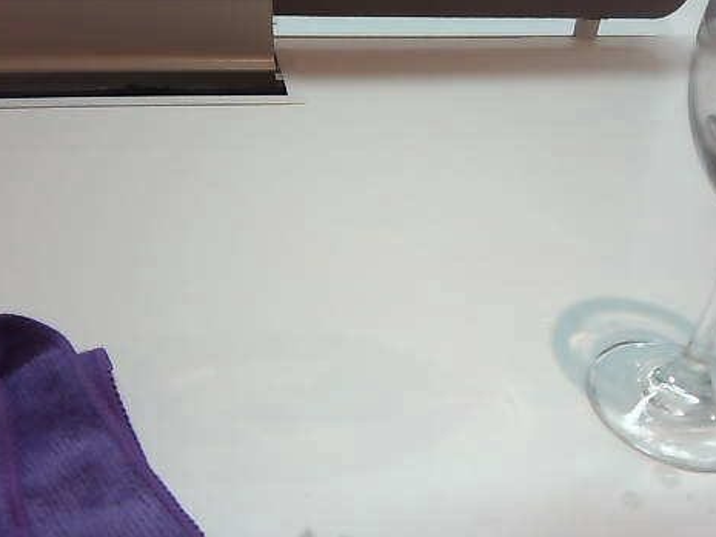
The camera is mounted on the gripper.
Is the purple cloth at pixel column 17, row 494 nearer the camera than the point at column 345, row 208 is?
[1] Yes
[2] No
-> 1
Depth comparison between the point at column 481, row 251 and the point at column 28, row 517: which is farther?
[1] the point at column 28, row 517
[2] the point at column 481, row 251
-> 2
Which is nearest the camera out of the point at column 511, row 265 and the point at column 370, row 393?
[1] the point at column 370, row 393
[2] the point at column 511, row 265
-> 1
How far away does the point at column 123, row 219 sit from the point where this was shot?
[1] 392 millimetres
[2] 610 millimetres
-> 1
